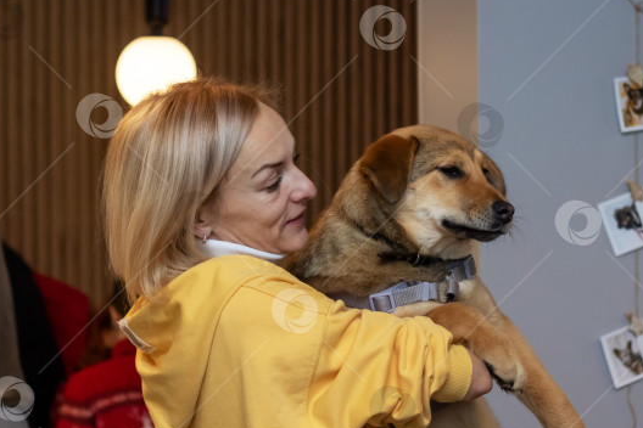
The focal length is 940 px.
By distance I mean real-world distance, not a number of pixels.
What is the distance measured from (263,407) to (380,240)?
2.10 feet

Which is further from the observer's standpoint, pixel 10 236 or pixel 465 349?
pixel 10 236

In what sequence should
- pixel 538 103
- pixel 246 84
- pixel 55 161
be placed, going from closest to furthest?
pixel 246 84 → pixel 538 103 → pixel 55 161

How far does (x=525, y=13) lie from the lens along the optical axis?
8.39 feet

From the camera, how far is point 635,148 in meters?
2.60

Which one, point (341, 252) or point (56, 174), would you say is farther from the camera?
point (56, 174)

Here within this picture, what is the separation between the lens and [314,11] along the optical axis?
5.73 metres

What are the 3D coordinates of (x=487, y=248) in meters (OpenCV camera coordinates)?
(0.44, 0.09, 2.48)

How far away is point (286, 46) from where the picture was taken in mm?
5708

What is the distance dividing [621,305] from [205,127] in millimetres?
1653

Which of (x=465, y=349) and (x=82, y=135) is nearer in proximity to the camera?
(x=465, y=349)

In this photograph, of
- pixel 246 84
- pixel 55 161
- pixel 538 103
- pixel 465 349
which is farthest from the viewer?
pixel 55 161

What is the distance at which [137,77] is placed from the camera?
388 cm

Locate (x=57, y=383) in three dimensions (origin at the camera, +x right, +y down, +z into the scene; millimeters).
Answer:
(-839, 541, 3035)

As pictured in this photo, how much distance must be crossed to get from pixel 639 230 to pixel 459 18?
78cm

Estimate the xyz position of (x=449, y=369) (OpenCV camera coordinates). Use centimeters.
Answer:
(17, 20, 122)

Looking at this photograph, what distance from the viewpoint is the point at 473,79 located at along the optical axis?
2556mm

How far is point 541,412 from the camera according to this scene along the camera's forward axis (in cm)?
157

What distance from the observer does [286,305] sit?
1193 mm

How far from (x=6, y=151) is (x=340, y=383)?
188 inches

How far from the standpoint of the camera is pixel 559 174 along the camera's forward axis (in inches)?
101

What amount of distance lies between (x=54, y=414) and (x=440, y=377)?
2.14 meters

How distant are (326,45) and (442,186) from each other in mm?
4078
